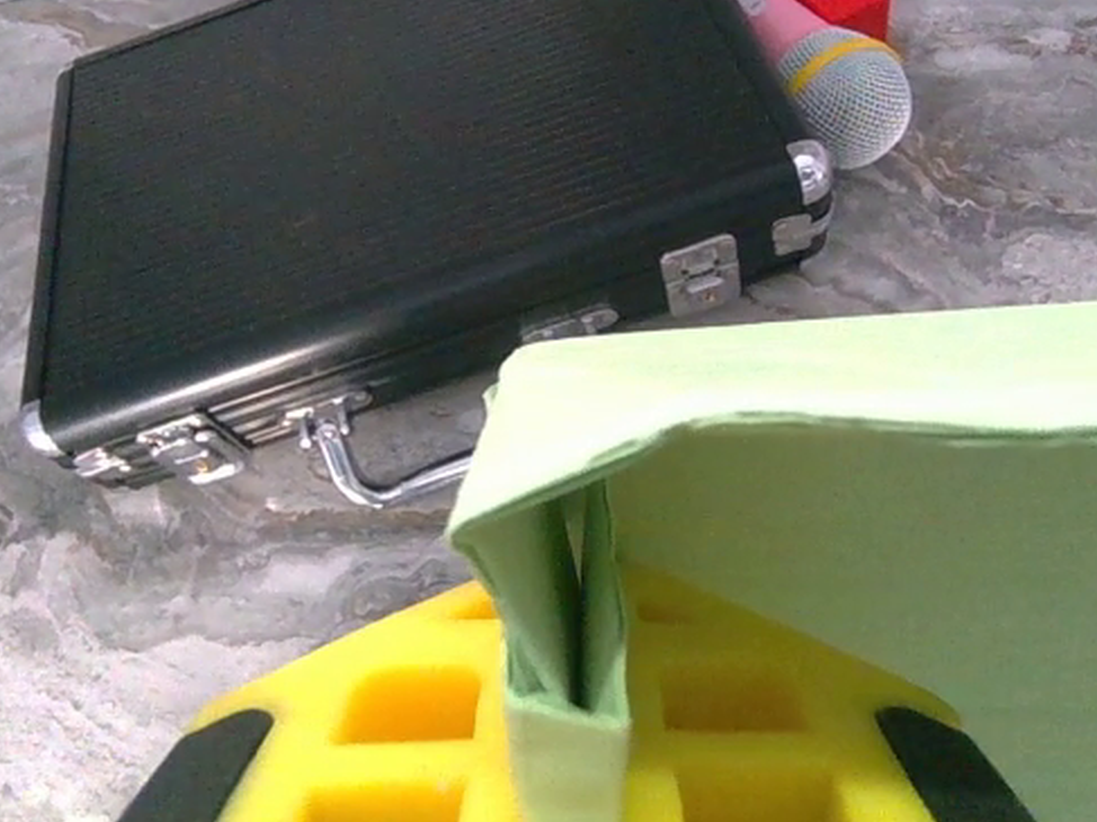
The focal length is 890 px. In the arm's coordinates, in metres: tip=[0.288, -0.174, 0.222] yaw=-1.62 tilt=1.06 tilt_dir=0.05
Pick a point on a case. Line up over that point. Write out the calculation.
Case: at (512, 129)
Going straight down, the gripper lands at: (568, 619)
Gap right in the image ≈ -0.044 m
Gap up in the image ≈ 0.210 m
Image right, in the arm's axes = (cos(yaw), sin(yaw)) = (cos(-1.62), sin(-1.62)) = (-0.049, -0.999)
Image up, in the arm's axes = (-sin(yaw), cos(yaw)) = (0.999, -0.049)
Move = gap right · image right + gap up · image up = -0.044 · (-0.049, -0.999) + 0.210 · (0.999, -0.049) = (0.212, 0.034) m
Goal = tip + move = (0.288, -0.174) + (0.212, 0.034) = (0.500, -0.140) m
Distance to move = √(0.212² + 0.034²) = 0.215 m
Already lined up (within 0.02 m)? 0.215 ≥ 0.02, so no
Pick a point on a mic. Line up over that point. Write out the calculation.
Mic: at (848, 88)
Going straight down, the gripper lands at: (568, 619)
Gap right in the image ≈ 0.079 m
Gap up in the image ≈ 0.223 m
Image right, in the arm's axes = (cos(yaw), sin(yaw)) = (cos(-1.62), sin(-1.62)) = (-0.049, -0.999)
Image up, in the arm's axes = (-sin(yaw), cos(yaw)) = (0.999, -0.049)
Move = gap right · image right + gap up · image up = 0.079 · (-0.049, -0.999) + 0.223 · (0.999, -0.049) = (0.219, -0.090) m
Goal = tip + move = (0.288, -0.174) + (0.219, -0.090) = (0.507, -0.264) m
Distance to move = √(0.219² + (-0.090)²) = 0.237 m
Already lined up (within 0.02 m)? 0.237 ≥ 0.02, so no
